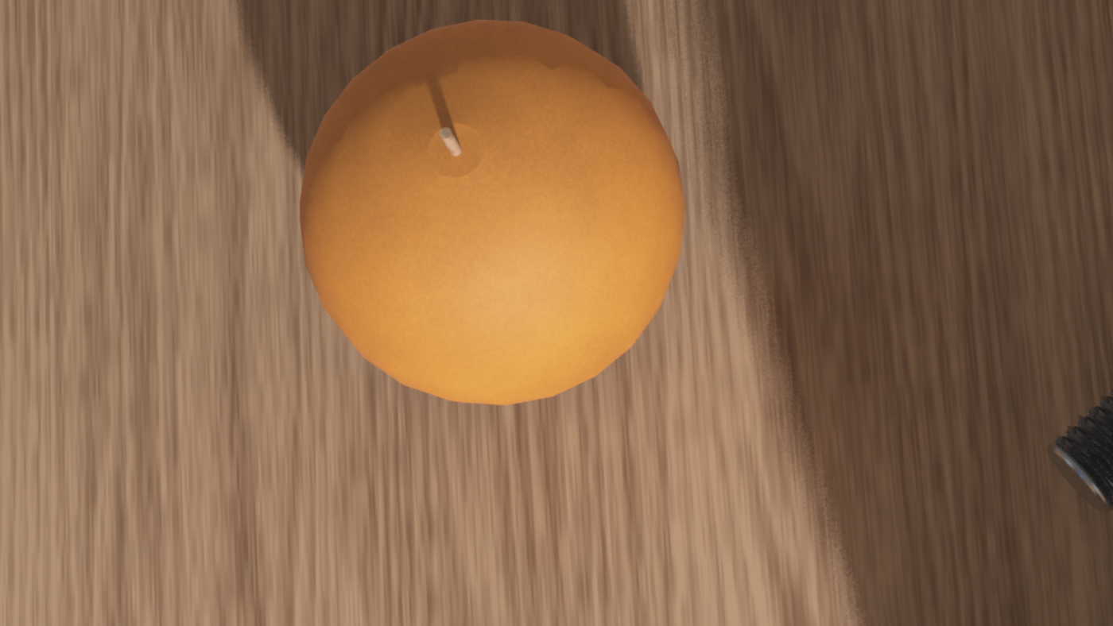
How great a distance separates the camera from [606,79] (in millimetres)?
785

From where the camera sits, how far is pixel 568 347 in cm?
77.9

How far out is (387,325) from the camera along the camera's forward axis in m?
0.78

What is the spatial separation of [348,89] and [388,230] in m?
0.04

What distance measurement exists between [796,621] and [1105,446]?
3.11 inches

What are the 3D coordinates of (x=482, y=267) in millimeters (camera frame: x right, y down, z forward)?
(-15, -9, 765)

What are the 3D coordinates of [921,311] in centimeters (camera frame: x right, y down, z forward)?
(8.1, 0.0, 81.9)

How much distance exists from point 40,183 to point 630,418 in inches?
6.10

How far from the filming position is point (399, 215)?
2.519 feet

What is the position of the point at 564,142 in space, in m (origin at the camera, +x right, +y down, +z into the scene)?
(0.002, -0.036, 0.769)

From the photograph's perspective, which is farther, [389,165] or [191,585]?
[191,585]

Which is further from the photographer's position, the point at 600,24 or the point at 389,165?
the point at 600,24

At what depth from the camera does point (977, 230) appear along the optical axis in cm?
82.3

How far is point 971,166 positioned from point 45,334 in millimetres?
217

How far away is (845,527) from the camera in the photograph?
0.81 meters

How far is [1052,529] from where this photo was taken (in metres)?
0.80

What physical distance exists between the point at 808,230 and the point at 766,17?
53mm

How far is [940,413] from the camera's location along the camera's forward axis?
0.81m

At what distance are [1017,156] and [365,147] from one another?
15.2 cm

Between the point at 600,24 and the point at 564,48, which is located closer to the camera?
the point at 564,48

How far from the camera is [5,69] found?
0.88m
